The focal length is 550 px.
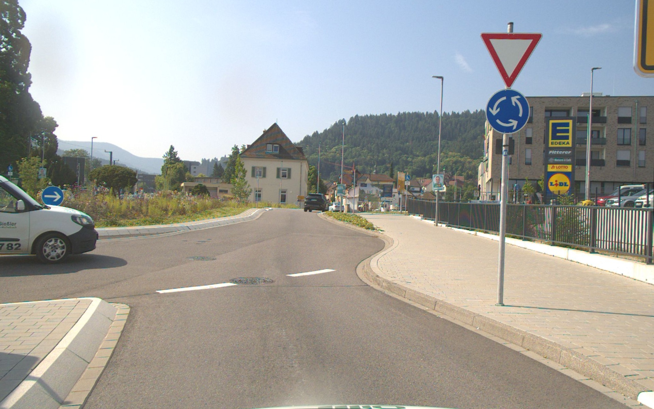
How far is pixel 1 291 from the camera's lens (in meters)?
8.25

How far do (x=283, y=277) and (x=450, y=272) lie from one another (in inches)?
127

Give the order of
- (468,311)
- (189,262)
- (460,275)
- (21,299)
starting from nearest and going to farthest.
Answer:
(468,311)
(21,299)
(460,275)
(189,262)

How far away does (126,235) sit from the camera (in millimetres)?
16315

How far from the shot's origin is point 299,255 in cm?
1406

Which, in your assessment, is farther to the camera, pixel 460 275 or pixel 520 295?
pixel 460 275

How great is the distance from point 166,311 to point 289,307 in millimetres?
1596

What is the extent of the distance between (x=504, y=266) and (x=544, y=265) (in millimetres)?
881

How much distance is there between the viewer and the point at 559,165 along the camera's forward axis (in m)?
48.8

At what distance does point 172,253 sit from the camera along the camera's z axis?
1310 centimetres

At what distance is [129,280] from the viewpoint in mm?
9477

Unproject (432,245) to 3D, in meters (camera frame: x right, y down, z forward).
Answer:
(3.04, 1.29, 16.73)

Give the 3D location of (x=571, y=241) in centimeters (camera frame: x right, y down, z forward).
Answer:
(592, 95, 1362)

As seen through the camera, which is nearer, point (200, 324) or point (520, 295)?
point (200, 324)

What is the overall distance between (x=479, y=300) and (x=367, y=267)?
3824 mm

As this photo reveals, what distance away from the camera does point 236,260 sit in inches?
489

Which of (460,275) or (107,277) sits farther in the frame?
(460,275)

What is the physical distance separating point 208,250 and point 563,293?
8.99m

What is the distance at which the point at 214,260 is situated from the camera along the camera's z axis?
12438 mm

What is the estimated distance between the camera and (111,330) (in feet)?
20.0

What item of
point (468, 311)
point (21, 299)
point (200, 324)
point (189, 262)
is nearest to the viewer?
point (200, 324)

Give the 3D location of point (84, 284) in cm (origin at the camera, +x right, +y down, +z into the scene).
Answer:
(-404, 129, 895)

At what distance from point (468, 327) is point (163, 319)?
3731 millimetres
